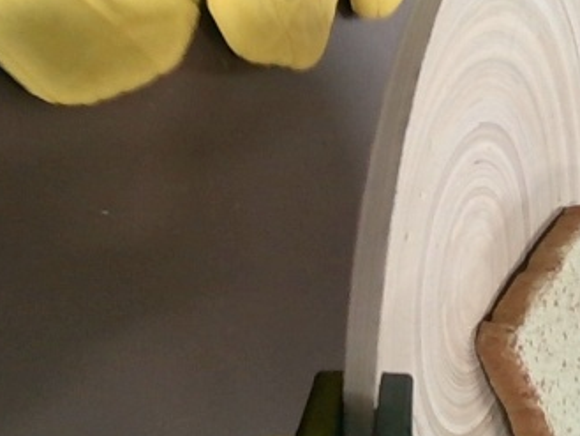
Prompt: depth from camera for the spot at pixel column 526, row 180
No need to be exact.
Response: 27 cm.

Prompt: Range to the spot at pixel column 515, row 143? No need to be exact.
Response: 26 cm.

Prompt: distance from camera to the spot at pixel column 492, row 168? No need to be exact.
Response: 25 cm.

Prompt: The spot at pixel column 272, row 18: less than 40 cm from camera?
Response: Yep.

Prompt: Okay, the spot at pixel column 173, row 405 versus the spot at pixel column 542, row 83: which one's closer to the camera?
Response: The spot at pixel column 542, row 83.

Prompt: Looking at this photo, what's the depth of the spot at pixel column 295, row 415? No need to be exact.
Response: 38 cm.

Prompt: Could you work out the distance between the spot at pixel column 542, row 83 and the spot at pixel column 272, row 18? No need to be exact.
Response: 12 cm.

